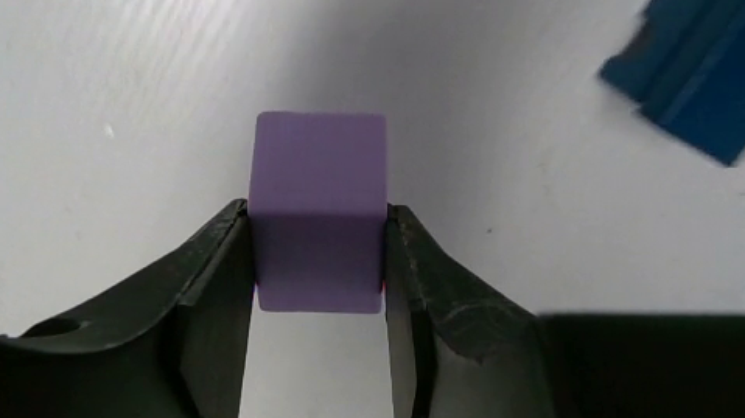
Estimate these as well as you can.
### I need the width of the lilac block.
3.0 centimeters

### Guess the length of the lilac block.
4.8 centimeters

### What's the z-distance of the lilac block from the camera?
13.5 centimeters

